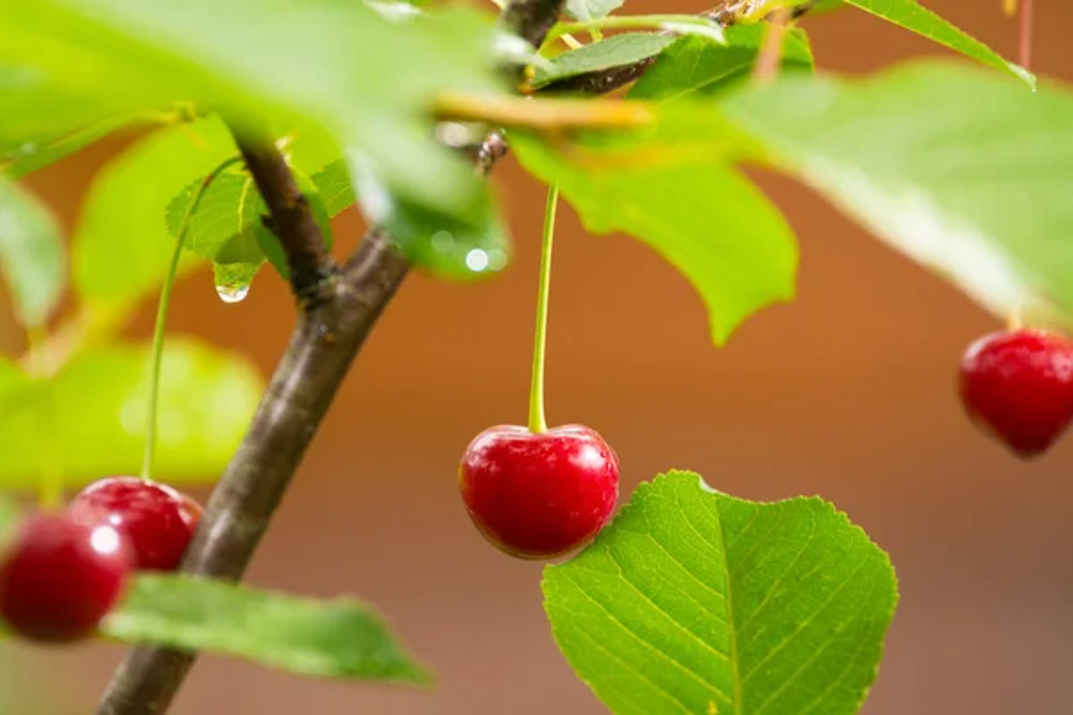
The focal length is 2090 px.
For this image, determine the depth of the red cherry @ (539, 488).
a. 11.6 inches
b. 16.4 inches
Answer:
a. 11.6 inches
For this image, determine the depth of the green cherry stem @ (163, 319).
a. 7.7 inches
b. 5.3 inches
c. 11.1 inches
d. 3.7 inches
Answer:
c. 11.1 inches
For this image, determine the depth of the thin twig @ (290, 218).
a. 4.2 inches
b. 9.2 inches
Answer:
b. 9.2 inches
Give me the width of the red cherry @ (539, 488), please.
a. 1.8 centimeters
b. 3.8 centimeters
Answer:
a. 1.8 centimeters
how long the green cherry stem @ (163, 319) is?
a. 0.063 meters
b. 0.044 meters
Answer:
b. 0.044 meters
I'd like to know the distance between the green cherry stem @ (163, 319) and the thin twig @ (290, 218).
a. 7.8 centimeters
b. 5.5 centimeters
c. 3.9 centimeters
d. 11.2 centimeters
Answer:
b. 5.5 centimeters
